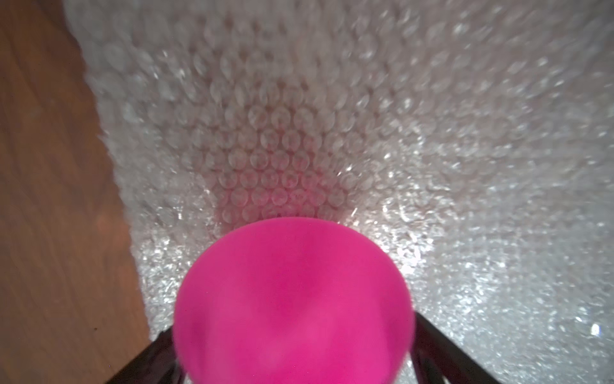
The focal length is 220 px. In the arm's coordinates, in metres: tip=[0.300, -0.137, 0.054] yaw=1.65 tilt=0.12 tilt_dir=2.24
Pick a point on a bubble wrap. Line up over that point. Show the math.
Bubble wrap: pixel (421, 122)
Where the gripper would land: (296, 258)
Gap right in the image ≈ 0.061 m
Gap up in the image ≈ 0.074 m
Image right, in the arm's axes = (cos(yaw), sin(yaw)) = (cos(1.65), sin(1.65)) = (-0.079, 0.997)
Image up, in the arm's axes = (-sin(yaw), cos(yaw)) = (-0.997, -0.079)
Move = gap right × image right + gap up × image up = 0.061 × (-0.079, 0.997) + 0.074 × (-0.997, -0.079) = (-0.079, 0.055) m
New position = tip + move = (0.300, -0.137) + (-0.079, 0.055) = (0.221, -0.082) m
Distance to move = √((-0.079)² + 0.055²) = 0.096 m
Already lined up (within 0.02 m)? 0.096 ≥ 0.02, so no
